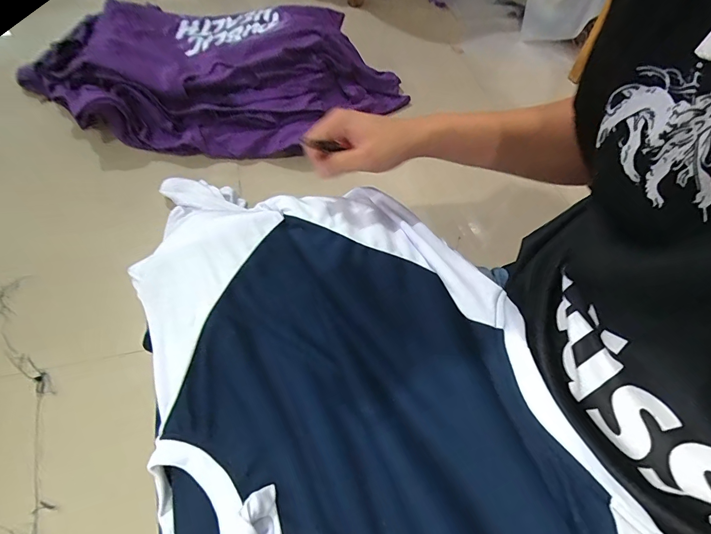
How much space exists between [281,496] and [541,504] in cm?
19.1

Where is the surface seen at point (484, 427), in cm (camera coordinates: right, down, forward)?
(9.3, 11.6, 27.1)

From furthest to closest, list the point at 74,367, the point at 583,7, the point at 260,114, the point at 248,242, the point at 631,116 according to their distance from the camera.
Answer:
the point at 583,7 → the point at 260,114 → the point at 74,367 → the point at 248,242 → the point at 631,116

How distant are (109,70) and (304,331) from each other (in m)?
0.65

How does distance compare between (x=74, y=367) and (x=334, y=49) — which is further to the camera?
(x=334, y=49)

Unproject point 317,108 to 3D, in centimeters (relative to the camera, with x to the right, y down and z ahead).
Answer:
(-7.5, -31.2, 76.0)

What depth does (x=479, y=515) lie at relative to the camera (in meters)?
0.25

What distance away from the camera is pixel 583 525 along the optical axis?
0.740ft

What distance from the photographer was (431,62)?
3.746 ft

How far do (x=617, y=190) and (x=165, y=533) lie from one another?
43.7cm

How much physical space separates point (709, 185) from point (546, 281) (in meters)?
0.14

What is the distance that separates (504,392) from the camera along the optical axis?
278 millimetres

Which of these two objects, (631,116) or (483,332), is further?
(483,332)

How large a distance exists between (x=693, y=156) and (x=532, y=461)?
20.6 centimetres

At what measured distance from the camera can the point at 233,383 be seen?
0.34m

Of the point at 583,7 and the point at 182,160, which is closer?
the point at 182,160

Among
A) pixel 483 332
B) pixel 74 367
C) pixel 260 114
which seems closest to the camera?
pixel 483 332

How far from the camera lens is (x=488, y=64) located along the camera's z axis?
117.7cm

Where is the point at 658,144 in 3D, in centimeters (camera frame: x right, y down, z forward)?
(16.9, -6.8, 20.7)

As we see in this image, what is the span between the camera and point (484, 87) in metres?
1.19

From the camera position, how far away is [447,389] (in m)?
0.28

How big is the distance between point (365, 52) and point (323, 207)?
0.78 m

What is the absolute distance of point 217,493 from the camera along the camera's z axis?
0.30 m
